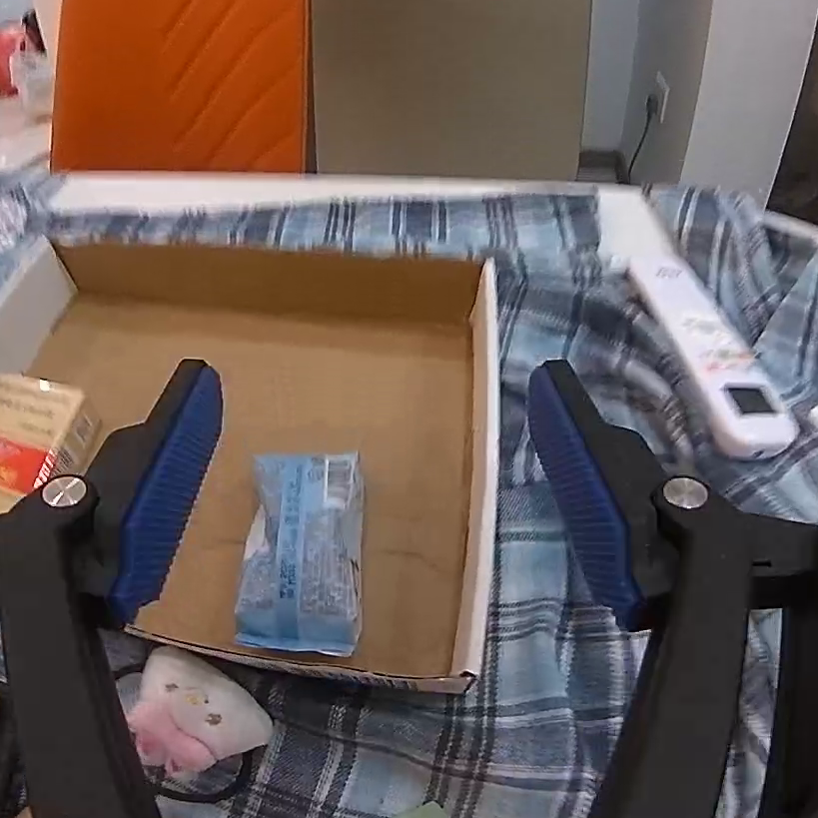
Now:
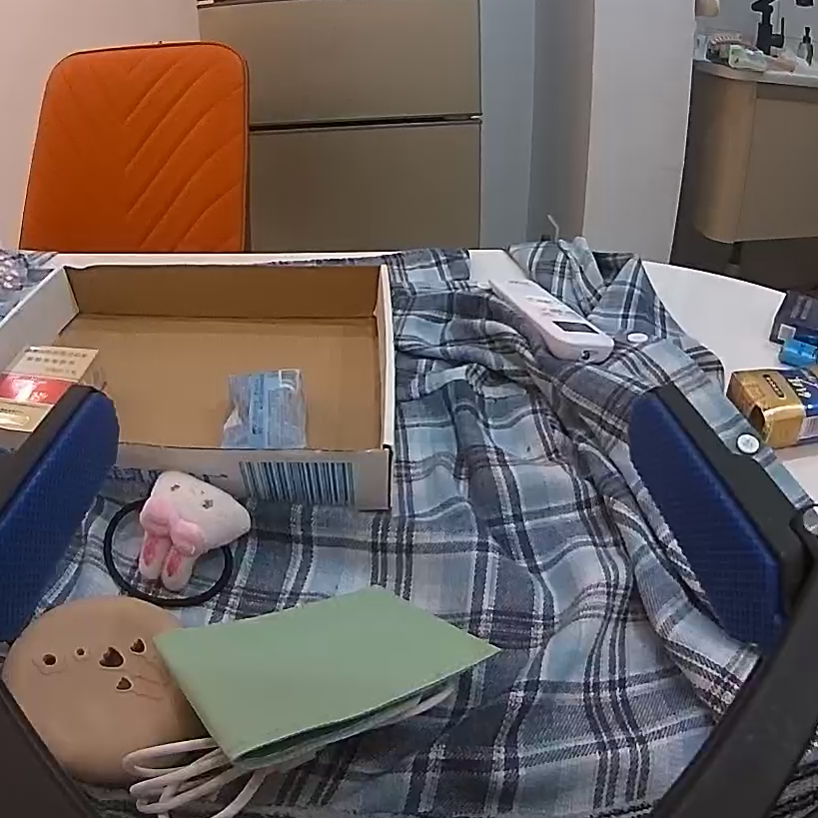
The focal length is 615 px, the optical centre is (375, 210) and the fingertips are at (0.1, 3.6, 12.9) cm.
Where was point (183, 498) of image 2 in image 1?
[181, 708]
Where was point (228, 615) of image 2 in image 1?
out of view
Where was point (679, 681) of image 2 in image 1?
out of view
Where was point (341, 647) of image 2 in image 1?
out of view
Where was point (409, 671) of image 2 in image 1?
out of view
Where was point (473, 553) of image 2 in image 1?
[562, 793]
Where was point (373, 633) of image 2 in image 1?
out of view
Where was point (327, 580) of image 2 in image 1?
[370, 789]
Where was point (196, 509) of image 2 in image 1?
[198, 724]
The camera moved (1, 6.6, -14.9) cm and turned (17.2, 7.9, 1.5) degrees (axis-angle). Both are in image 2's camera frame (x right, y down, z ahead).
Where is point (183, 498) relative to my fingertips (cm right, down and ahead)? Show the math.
Same point in image 1: (181, 708)
Lens distortion: too large to triangulate
Depth: about 22.2 cm
Right of the camera: about -7.8 cm
Down from the camera: about 11.7 cm
Offset = (right, down, depth) - fingertips = (-7.8, 11.7, 22.2) - (0.1, 3.6, 12.9) = (-7.9, 8.1, 9.3) cm
Between the fingers? no
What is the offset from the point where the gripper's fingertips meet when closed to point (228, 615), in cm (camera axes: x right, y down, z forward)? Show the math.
Same point in image 1: out of view, so can't triangulate
Depth: about 19.9 cm
Right of the camera: about -5.8 cm
Down from the camera: about 16.0 cm
Offset = (right, down, depth) - fingertips = (-5.8, 16.0, 19.9) - (0.1, 3.6, 12.9) = (-5.9, 12.4, 7.0) cm
Between the fingers? no
